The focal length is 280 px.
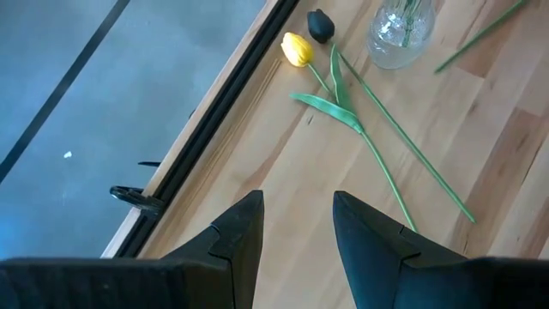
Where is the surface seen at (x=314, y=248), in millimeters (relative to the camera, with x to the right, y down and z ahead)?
(47, 112, 342)

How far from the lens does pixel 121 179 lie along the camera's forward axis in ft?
4.415

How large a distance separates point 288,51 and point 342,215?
325 millimetres

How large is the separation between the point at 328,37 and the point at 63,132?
1.603 m

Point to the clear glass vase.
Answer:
(399, 35)

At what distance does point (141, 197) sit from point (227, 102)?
0.169 m

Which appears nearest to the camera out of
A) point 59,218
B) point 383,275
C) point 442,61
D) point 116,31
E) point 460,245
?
point 383,275

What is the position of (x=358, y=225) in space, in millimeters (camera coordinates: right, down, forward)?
(24, 20, 80)

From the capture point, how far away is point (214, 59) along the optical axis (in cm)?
140.0

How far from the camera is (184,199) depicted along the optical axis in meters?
0.378

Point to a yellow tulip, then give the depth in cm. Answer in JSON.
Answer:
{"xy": [298, 50], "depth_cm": 36.7}

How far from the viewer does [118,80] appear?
1465mm

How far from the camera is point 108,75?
1482 mm

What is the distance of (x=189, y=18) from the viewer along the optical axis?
4.847ft

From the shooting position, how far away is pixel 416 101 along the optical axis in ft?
1.175

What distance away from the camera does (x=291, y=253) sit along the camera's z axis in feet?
1.131

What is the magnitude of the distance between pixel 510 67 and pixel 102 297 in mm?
467

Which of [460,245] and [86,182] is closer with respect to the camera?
[460,245]

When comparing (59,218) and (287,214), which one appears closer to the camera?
(287,214)
